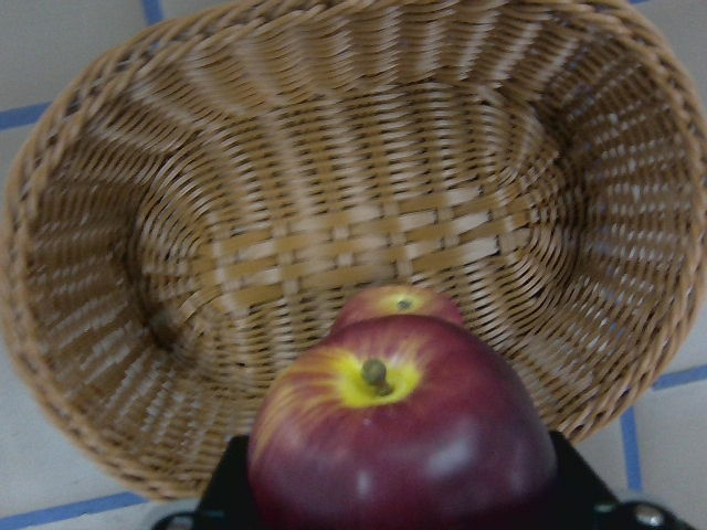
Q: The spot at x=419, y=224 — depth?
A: 12.0 in.
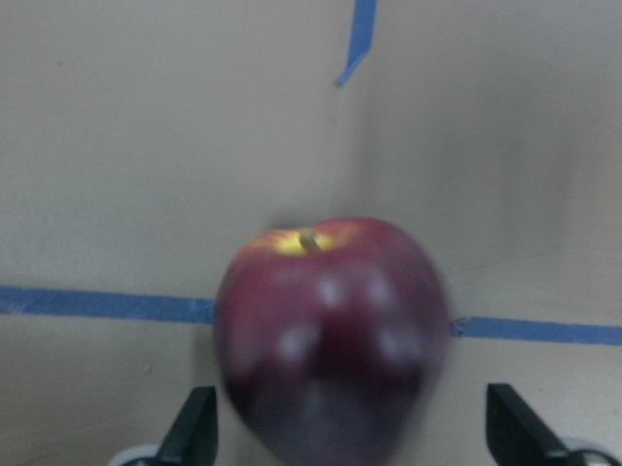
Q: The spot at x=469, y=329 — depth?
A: 8.3 in.
